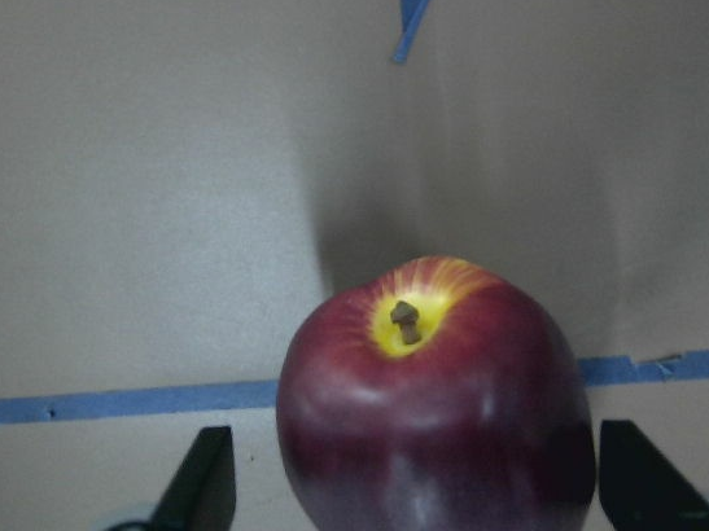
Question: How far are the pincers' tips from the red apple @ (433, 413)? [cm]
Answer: approx. 4.3 cm

